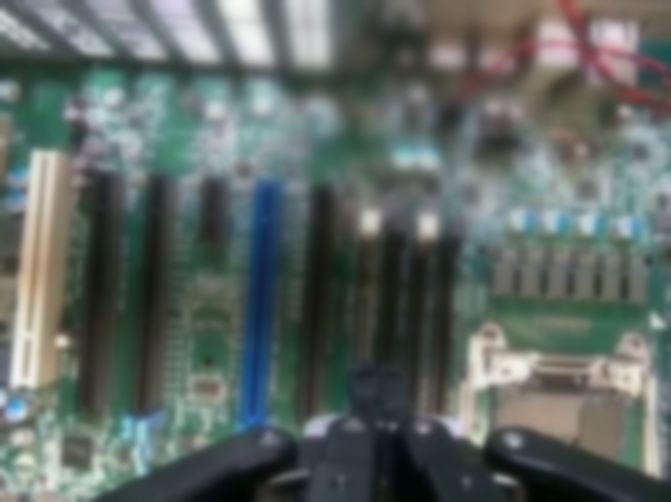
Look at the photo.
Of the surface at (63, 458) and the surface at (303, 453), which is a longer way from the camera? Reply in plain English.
The farther one is the surface at (63, 458).
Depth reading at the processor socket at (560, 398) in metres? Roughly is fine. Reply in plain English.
0.20 m or so.
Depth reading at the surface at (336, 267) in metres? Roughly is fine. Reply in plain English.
It's roughly 0.20 m from the lens.
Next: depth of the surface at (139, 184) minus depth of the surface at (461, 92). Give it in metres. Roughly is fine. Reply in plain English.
0.03 m.
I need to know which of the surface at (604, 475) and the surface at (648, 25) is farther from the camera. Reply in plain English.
I think the surface at (648, 25).
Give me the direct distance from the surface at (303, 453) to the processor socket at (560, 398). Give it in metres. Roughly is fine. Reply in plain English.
I'd say 0.13 m.
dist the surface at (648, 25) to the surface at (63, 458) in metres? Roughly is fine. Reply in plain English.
Approximately 0.27 m.
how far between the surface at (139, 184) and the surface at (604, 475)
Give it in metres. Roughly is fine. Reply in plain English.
I'd say 0.18 m.
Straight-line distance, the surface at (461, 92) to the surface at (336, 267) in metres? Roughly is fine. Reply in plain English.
It comes to 0.08 m.
